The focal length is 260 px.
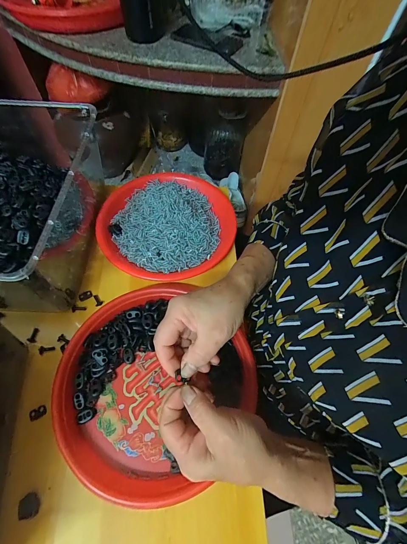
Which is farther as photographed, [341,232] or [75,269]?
[75,269]

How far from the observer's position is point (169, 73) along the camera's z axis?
0.62 metres

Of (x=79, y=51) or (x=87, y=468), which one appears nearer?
(x=87, y=468)

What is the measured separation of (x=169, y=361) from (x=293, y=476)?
0.474 feet

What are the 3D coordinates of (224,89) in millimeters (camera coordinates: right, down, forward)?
(53, -457, 642)

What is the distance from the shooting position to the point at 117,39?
661 millimetres

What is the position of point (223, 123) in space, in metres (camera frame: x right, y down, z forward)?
(0.080, -0.586, 1.012)

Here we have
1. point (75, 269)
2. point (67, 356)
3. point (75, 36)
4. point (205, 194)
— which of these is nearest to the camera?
point (67, 356)

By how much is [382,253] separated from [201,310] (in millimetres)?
154

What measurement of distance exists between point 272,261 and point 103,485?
30.1 cm

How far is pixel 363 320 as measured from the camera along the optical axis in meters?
0.21

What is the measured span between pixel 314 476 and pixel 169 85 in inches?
31.08

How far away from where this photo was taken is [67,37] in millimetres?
604

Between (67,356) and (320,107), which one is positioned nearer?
(67,356)

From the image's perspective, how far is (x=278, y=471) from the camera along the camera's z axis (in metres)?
0.22

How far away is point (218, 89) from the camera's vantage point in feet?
2.10

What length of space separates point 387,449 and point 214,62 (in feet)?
2.49

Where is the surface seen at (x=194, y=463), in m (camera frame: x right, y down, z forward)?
(-0.007, 0.158, 0.211)

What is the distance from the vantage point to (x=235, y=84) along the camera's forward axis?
64.1cm

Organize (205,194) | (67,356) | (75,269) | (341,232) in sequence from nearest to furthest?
(341,232) → (67,356) → (75,269) → (205,194)

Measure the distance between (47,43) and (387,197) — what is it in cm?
86.2

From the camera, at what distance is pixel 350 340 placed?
21.2 cm

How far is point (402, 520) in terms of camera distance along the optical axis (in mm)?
217
